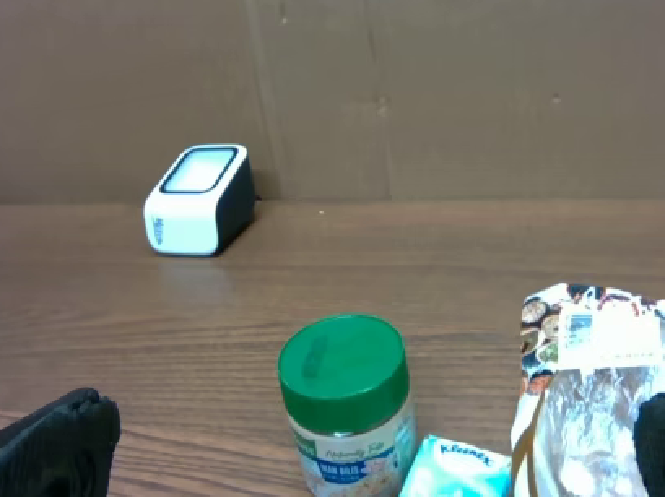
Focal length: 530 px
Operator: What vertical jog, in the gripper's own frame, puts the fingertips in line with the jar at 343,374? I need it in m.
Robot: down 0.101 m
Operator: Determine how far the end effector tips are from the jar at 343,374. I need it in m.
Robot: ~0.168 m
